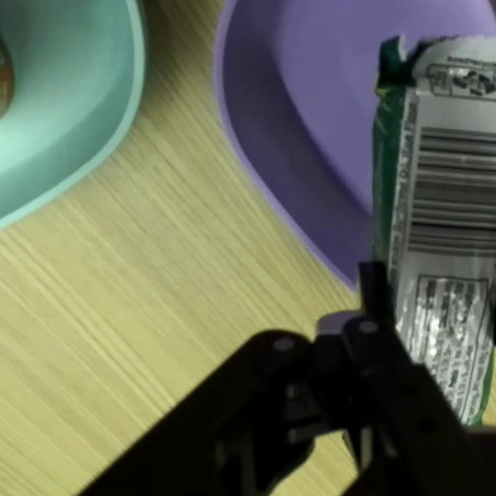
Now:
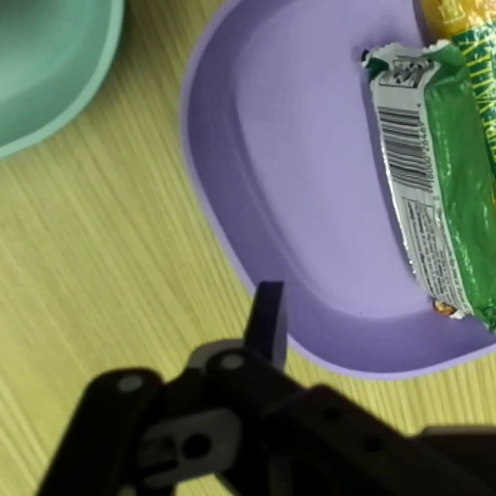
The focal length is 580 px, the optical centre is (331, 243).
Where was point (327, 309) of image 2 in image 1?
hidden
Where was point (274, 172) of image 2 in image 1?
[336, 142]
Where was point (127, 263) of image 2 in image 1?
[220, 250]
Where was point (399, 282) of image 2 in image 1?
hidden
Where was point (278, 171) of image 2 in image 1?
[340, 140]
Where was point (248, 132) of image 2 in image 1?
[301, 107]
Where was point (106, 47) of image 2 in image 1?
[137, 59]
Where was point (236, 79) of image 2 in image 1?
[276, 56]
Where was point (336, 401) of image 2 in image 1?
on the gripper
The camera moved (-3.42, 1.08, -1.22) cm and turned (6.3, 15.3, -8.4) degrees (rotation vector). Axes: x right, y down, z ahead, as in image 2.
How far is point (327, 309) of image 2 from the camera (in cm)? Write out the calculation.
Match in image 1: hidden, so can't triangulate
Depth: about 28.0 cm
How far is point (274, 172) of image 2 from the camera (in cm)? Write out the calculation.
Match in image 1: (336, 142)
Lens distortion: small
Without the rotation = (336, 142) rotated by (-6.3, -15.3, 8.4) degrees = (190, 195)
Parallax in x = 190 - 274 = -84 px
Pixels from centre = 190 - 331 = -141 px
Depth = (focal length * move right - pixels from centre * move ahead) / parallax = (580 * (-3.42) - (-141) * (-1.22)) / (-84) = (-1983.6 - 172.02) / (-84) = -2155.62 / (-84) = 25.7 cm
